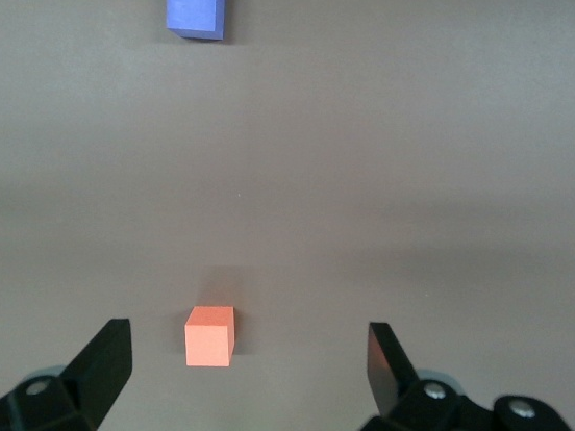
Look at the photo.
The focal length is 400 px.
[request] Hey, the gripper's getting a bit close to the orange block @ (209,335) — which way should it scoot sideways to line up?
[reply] Left.
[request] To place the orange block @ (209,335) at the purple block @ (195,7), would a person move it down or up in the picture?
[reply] Up.
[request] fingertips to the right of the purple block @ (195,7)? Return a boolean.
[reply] True
